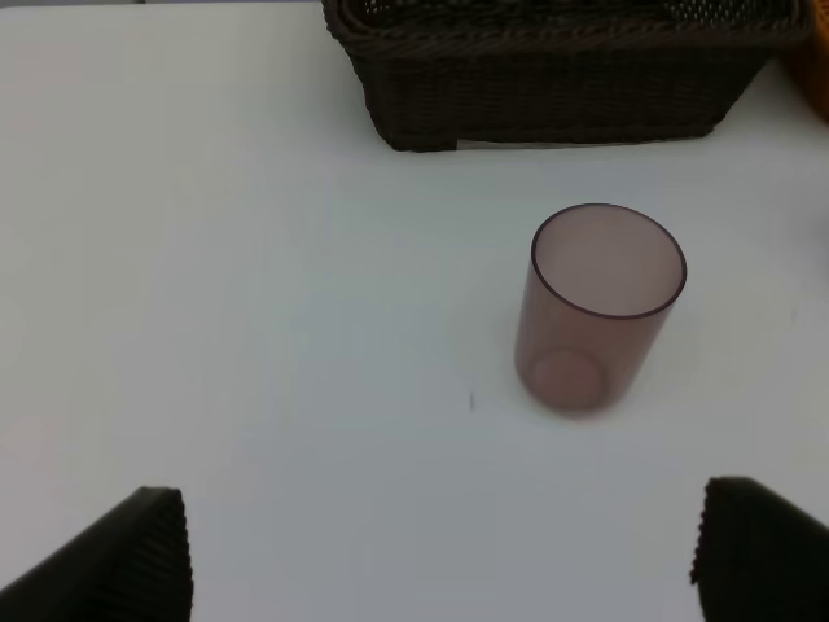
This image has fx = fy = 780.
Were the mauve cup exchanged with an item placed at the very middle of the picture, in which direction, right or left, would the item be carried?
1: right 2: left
1
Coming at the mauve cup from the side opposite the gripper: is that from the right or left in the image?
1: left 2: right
2
